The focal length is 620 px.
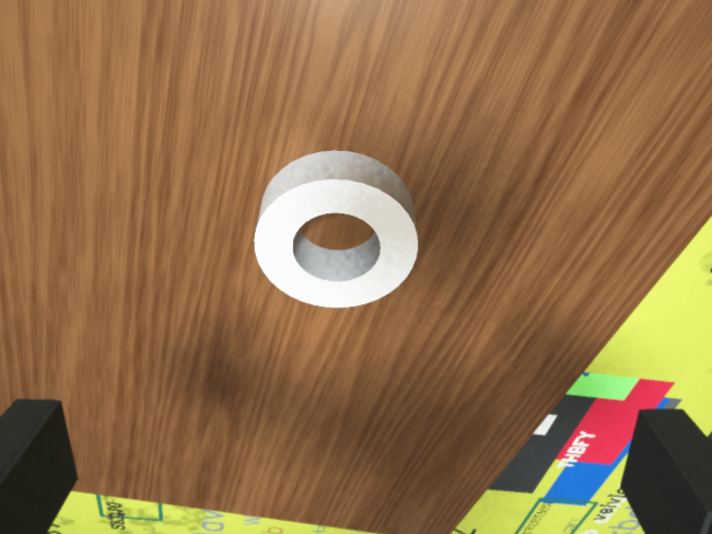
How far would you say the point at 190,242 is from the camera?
24.5cm

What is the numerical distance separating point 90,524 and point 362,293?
0.913 feet

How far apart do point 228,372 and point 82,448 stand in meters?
0.108

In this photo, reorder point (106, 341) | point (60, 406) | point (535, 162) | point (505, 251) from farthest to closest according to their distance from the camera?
1. point (106, 341)
2. point (505, 251)
3. point (535, 162)
4. point (60, 406)

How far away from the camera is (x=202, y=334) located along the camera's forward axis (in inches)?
11.02

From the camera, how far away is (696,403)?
316 millimetres

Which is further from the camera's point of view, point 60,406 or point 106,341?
point 106,341

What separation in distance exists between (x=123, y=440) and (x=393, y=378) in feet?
0.500

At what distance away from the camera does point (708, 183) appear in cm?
22.8

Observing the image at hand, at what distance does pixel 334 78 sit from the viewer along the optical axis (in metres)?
0.202

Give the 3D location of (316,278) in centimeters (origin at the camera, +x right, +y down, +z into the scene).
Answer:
(-1.5, 0.4, 23.3)

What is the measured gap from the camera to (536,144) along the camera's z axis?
218mm

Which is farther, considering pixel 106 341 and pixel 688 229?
pixel 106 341

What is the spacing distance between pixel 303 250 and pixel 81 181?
3.35 inches

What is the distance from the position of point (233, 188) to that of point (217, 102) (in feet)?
0.113

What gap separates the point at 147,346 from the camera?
28.5cm

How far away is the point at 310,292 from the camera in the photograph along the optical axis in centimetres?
23.8

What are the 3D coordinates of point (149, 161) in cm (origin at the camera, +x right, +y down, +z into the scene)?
(-7.4, -3.8, 22.1)

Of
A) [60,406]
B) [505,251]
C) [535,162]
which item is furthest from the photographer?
[505,251]

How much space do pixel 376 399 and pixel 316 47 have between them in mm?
181

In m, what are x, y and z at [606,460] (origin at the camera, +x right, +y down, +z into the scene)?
(0.142, 0.109, 0.349)

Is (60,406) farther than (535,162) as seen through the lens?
No

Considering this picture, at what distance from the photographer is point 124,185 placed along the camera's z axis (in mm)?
228
